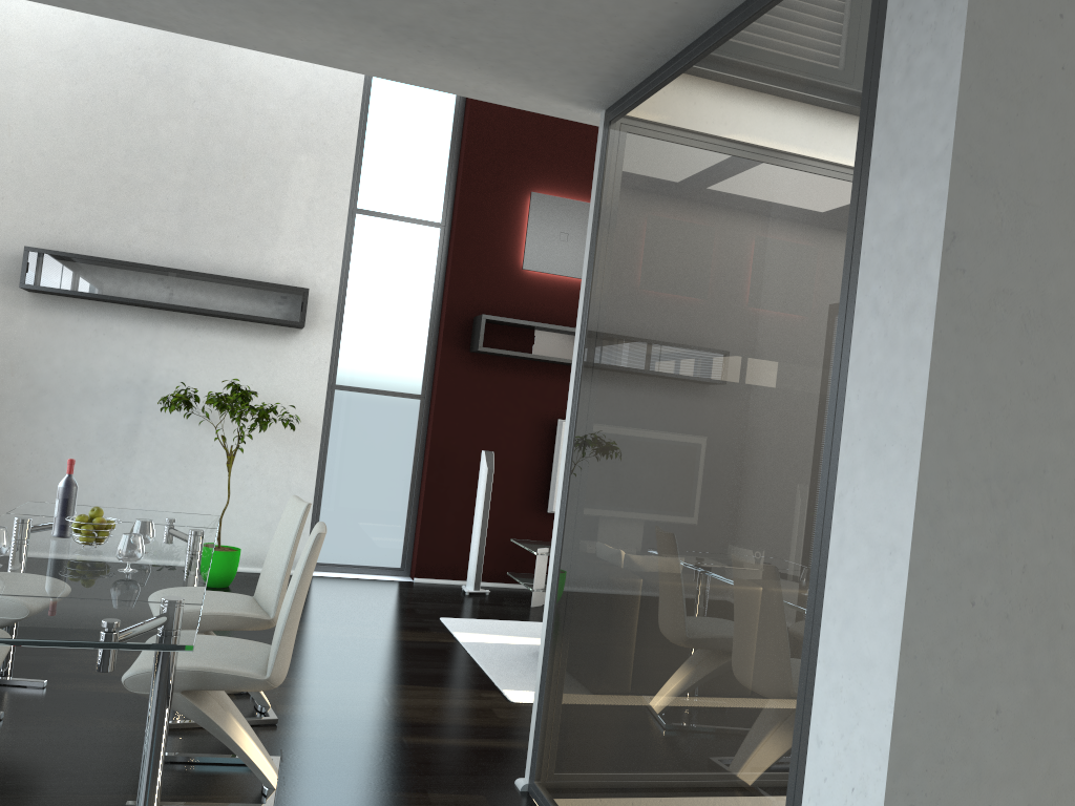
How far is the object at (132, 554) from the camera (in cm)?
335.0
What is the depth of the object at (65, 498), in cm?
387.8
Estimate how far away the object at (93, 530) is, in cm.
373.2
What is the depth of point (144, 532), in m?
3.681
